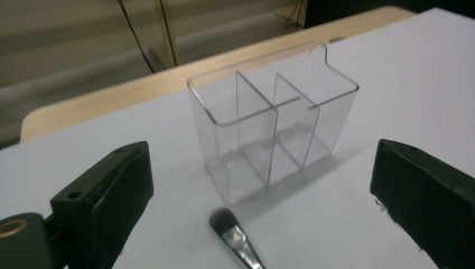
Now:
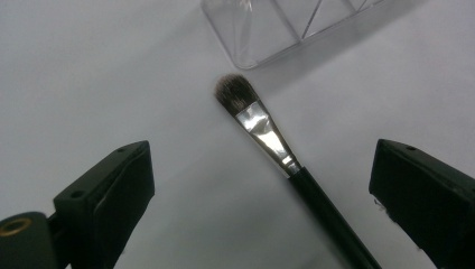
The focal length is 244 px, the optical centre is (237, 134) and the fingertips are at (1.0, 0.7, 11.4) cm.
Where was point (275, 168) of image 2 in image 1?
out of view
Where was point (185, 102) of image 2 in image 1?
[186, 226]
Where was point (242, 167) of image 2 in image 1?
out of view
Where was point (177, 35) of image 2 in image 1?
[186, 182]
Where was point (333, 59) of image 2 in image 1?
[290, 197]
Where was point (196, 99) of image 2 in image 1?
[195, 225]
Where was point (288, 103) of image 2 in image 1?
[261, 227]
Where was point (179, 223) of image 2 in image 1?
out of view
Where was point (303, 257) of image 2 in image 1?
out of view
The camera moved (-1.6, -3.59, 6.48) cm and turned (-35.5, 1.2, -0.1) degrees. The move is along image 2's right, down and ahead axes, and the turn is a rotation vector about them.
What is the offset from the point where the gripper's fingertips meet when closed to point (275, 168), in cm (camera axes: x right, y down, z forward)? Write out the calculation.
Same point in image 1: out of view, so can't triangulate
Depth ~ 14.2 cm
Right of the camera = (x - centre x) * depth / focal length = (275 - 237) * 14.2 / 244 = 2.2 cm
Down from the camera = (y - centre y) * depth / focal length = (168 - 134) * 14.2 / 244 = 2.0 cm
Offset = (right, down, depth) - fingertips = (2.2, 2.0, 14.2) - (1.0, 0.7, 11.4) = (1.2, 1.3, 2.8) cm
Would the fingertips close on that exact spot? no
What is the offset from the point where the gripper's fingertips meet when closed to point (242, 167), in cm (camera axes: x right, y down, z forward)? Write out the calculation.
Same point in image 1: out of view, so can't triangulate
Depth ~ 14.2 cm
Right of the camera = (x - centre x) * depth / focal length = (242 - 237) * 14.2 / 244 = 0.3 cm
Down from the camera = (y - centre y) * depth / focal length = (167 - 134) * 14.2 / 244 = 1.9 cm
Offset = (right, down, depth) - fingertips = (0.3, 1.9, 14.2) - (1.0, 0.7, 11.4) = (-0.7, 1.2, 2.8) cm
Would the fingertips close on that exact spot? no
